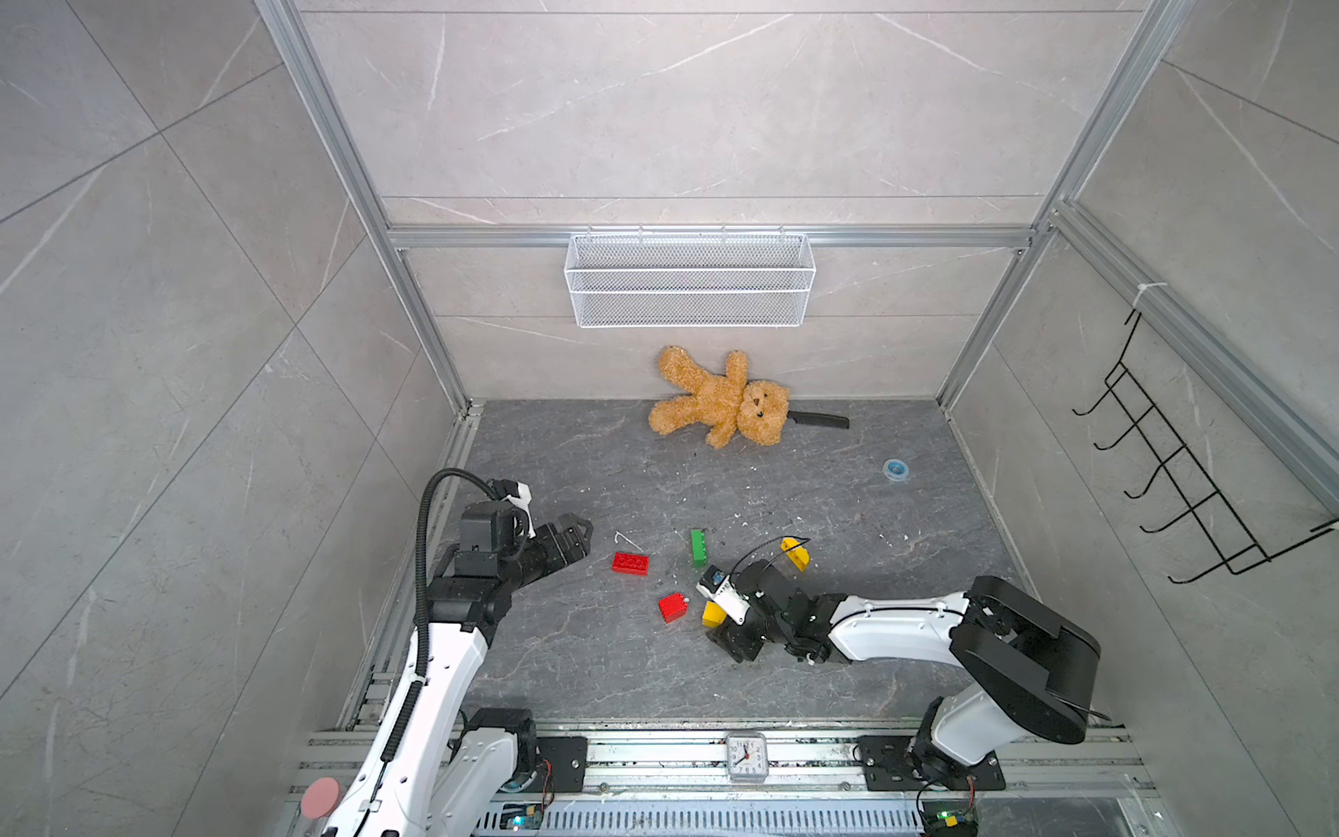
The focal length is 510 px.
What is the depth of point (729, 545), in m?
0.989
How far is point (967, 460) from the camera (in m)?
1.191
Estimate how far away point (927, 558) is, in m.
0.976
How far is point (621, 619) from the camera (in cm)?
89.7
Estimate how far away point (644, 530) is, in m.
1.007
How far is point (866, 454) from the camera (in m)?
1.141
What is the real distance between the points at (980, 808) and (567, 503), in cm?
83.8
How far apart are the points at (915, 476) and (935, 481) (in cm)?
4.6
